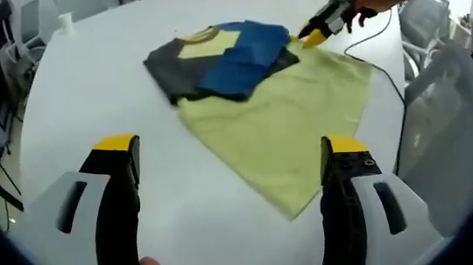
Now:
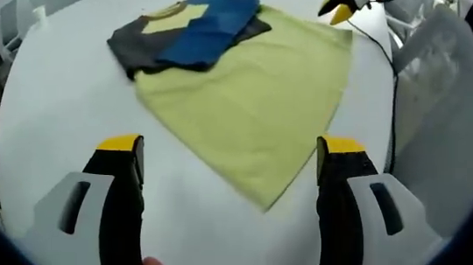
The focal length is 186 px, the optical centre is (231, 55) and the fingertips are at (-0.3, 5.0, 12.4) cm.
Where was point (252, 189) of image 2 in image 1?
[283, 202]
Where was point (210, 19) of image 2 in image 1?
[244, 49]
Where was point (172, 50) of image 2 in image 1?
[211, 78]
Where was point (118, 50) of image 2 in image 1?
[158, 73]
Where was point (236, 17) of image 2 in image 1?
[267, 48]
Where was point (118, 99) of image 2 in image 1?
[160, 121]
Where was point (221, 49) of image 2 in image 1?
[256, 80]
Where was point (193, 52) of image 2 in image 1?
[230, 82]
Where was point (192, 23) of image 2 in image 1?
[227, 52]
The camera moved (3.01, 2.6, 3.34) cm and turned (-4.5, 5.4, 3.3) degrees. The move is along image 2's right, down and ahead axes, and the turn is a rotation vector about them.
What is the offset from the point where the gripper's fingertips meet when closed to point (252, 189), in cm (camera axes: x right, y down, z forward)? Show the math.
Same point in image 1: (283, 202)
Lens distortion: too large to triangulate
Depth ≈ 12.7 cm
Right of the camera ≈ 1.7 cm
Down from the camera ≈ 11.4 cm
Offset = (right, down, depth) - fingertips = (1.7, 11.4, 12.7) - (-0.3, 5.0, 12.4) = (2.0, 6.4, 0.3) cm
If I closed now, would that point be between the fingertips? no
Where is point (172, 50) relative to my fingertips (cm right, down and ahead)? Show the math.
Same point in image 1: (211, 78)
Lens distortion: too large to triangulate
Depth ≈ 28.3 cm
Right of the camera ≈ -9.3 cm
Down from the camera ≈ -0.8 cm
Offset = (right, down, depth) - fingertips = (-9.3, -0.8, 28.3) - (-0.3, 5.0, 12.4) = (-9.0, -5.8, 15.9) cm
If I closed now, would that point be between the fingertips? no
